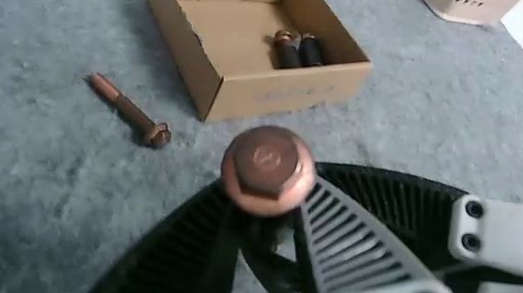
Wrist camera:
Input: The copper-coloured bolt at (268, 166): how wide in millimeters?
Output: Around 25mm
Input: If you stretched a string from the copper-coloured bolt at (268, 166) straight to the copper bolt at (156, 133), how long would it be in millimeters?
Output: Around 201mm
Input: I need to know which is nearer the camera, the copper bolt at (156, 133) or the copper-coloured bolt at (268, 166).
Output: The copper-coloured bolt
